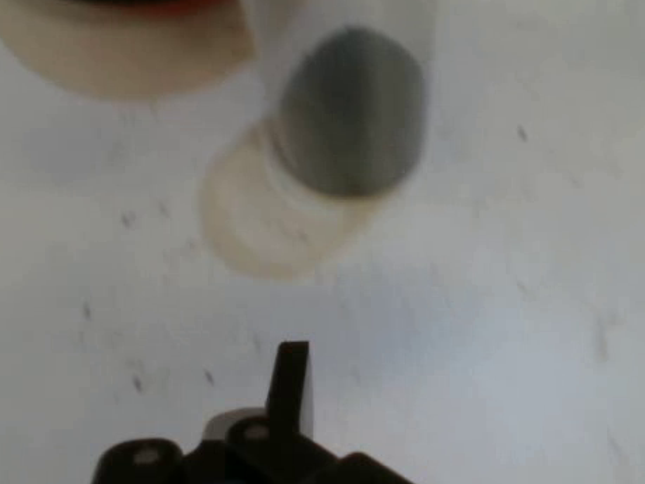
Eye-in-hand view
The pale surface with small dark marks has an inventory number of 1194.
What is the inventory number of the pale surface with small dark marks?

1194

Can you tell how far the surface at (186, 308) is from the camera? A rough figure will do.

34cm

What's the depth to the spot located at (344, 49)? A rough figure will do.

26cm

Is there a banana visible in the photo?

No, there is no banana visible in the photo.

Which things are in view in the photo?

A translucent object with a grey end, a partly visible dark and reddish object, a black gripper and a pale marked surface

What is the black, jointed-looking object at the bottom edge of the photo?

Part of a gripper

